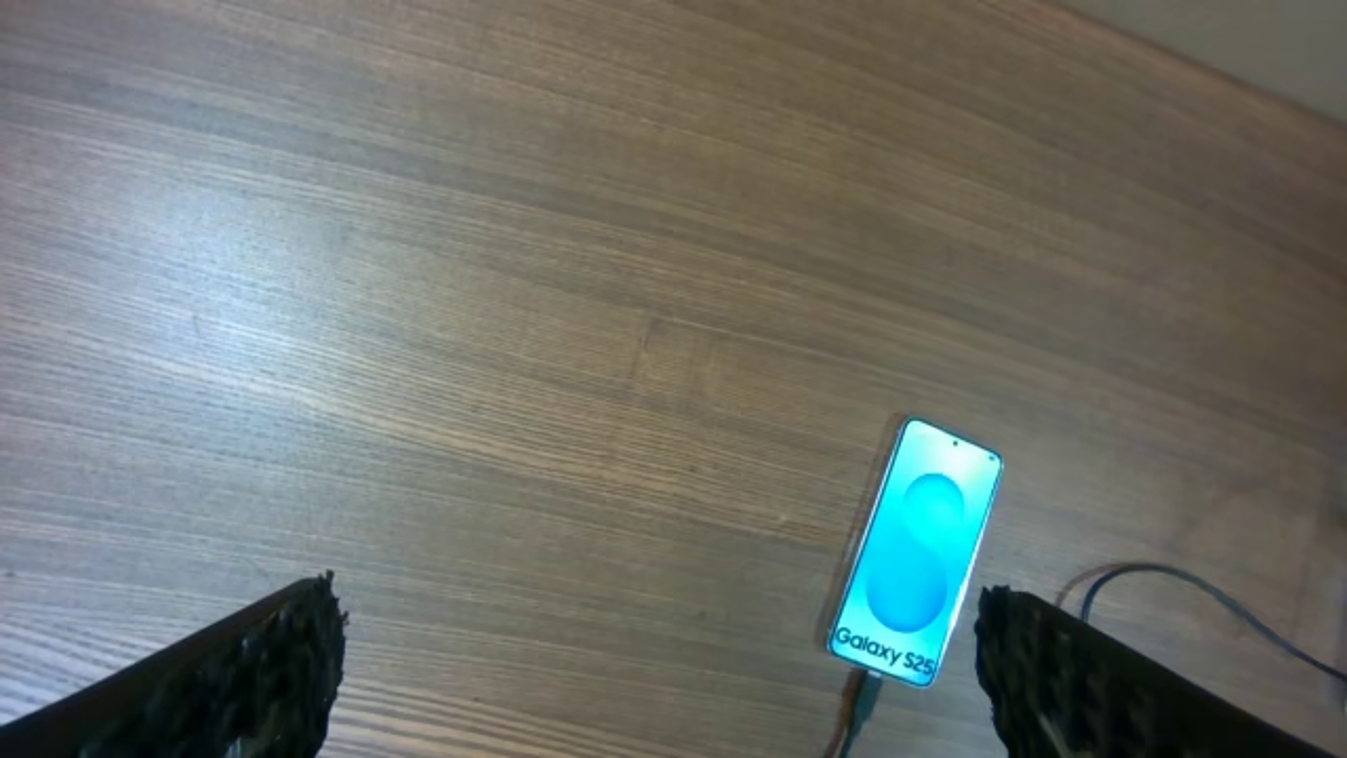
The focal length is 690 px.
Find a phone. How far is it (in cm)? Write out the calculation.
Pixel: (899, 603)
Edge pixels: (879, 670), (955, 435)
Size in pixels = sqrt((955 - 879)**2 + (670 - 435)**2) = 247 px
Real size ~ 14.4 cm
Distance from the camera = focal length * real size / size in pixels = 690 * 14.4 / 247 = 40.2 cm
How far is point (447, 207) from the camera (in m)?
0.371
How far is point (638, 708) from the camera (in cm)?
36.8
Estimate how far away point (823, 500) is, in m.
0.399
